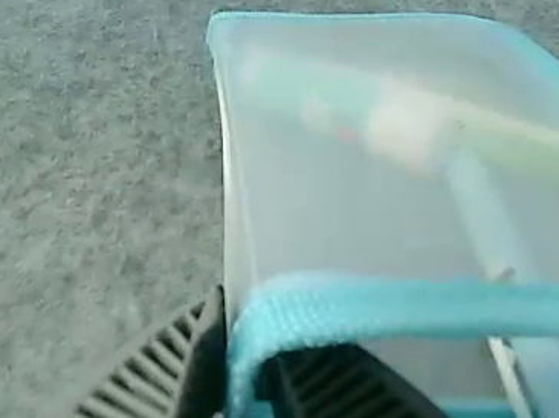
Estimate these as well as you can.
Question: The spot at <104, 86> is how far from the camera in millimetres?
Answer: 264

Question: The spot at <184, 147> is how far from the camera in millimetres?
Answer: 243

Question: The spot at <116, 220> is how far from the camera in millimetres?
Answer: 229

